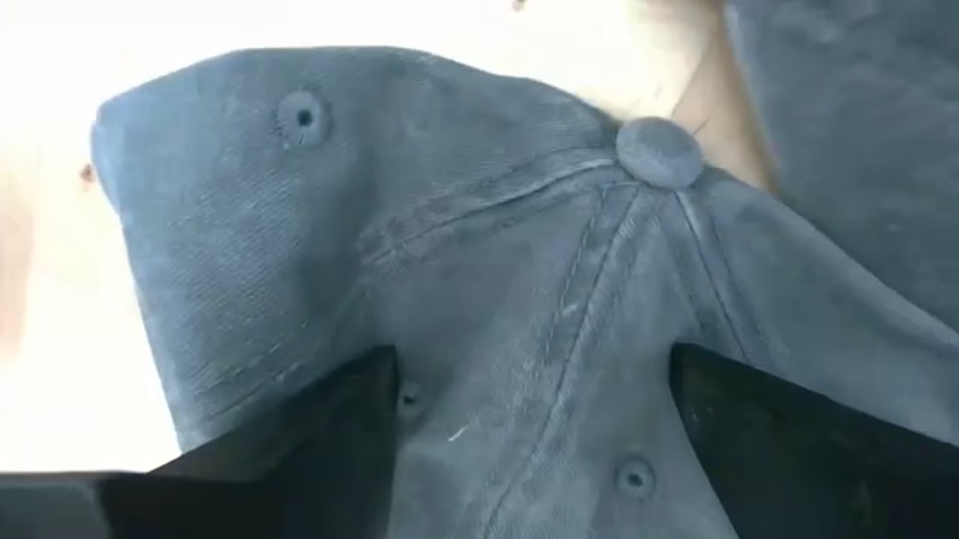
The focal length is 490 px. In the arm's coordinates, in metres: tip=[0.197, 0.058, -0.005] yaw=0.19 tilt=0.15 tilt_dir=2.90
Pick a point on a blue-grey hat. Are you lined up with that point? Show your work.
Blue-grey hat: at (495, 285)
Spot straight below the gripper: (528, 358)
Error right in the image ≈ -0.007 m
Error up in the image ≈ 0.019 m
Image right, in the arm's axes = (cos(yaw), sin(yaw)) = (cos(0.19), sin(0.19)) = (0.982, 0.189)
Image up, in the arm's axes = (-sin(yaw), cos(yaw)) = (-0.189, 0.982)
Move = error right · image right + error up · image up = -0.007 · (0.982, 0.189) + 0.019 · (-0.189, 0.982) = (-0.010, 0.017) m
New position = tip + move = (0.197, 0.058) + (-0.010, 0.017) = (0.187, 0.075) m
Length of the move = √((-0.010)² + 0.017²) = 0.01972 m
Lined up (within 0.02 m)? 0.01972 < 0.02, so yes
